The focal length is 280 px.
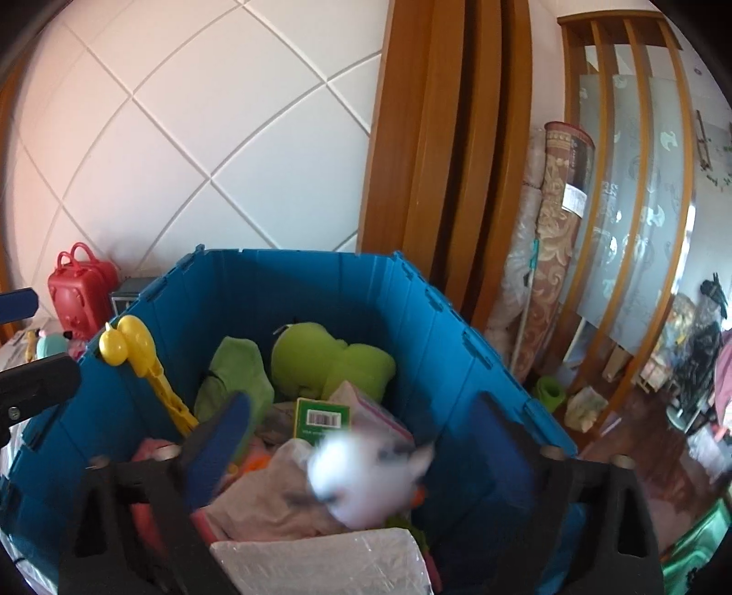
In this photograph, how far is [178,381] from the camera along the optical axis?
323mm

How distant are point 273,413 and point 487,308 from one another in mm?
771

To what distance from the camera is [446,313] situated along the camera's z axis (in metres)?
0.319

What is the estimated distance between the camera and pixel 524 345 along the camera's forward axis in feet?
3.105

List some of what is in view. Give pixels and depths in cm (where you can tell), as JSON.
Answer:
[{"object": "green box", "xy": [323, 419], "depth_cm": 23.5}, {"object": "bin", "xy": [320, 284], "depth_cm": 54.2}, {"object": "white toy", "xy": [366, 476]}]

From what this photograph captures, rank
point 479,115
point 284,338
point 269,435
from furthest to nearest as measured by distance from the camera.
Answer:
1. point 479,115
2. point 284,338
3. point 269,435

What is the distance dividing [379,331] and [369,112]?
0.599m

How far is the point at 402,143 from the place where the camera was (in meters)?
0.614

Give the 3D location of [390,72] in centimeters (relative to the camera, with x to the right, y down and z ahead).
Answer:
(7.4, -59.8, 51.1)

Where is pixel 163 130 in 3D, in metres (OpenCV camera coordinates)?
(-0.537, -0.492, 0.502)

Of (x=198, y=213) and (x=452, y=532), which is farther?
(x=198, y=213)

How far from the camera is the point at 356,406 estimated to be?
12.52 inches

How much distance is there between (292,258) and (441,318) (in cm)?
31.2

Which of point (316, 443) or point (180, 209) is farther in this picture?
point (180, 209)

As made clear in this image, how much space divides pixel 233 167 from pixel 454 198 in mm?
607

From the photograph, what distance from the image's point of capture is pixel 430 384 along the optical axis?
337 millimetres

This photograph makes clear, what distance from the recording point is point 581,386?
36.21 inches

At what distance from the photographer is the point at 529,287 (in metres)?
0.854
